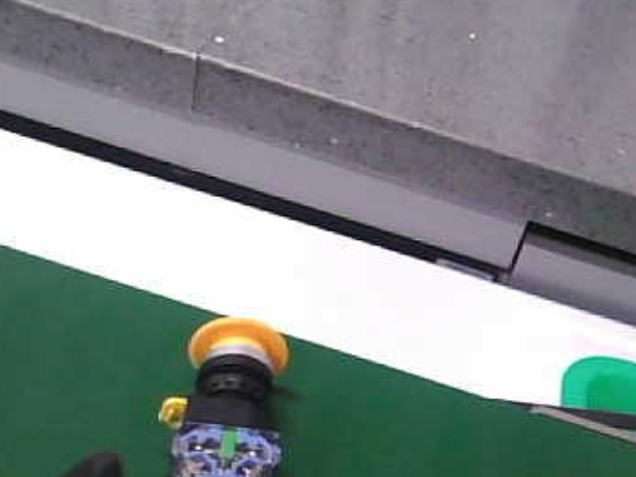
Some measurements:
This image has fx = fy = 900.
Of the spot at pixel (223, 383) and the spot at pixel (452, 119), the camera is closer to the spot at pixel (223, 383).
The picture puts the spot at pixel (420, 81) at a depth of 58.7 centimeters.
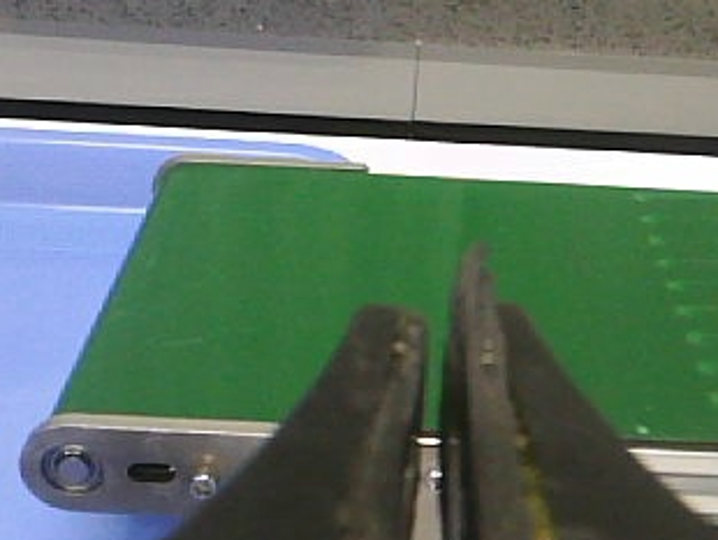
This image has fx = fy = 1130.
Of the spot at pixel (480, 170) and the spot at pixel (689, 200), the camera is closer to the spot at pixel (689, 200).
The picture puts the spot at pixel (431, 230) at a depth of 40.4 centimeters.
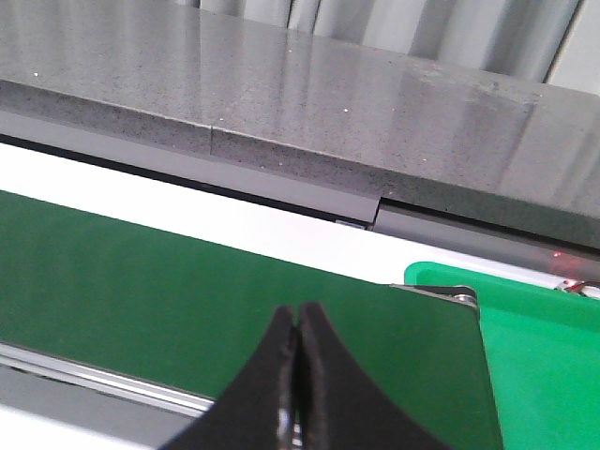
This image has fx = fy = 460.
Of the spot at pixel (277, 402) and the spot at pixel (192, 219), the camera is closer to the spot at pixel (277, 402).
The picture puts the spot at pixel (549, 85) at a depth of 105.6 centimeters.
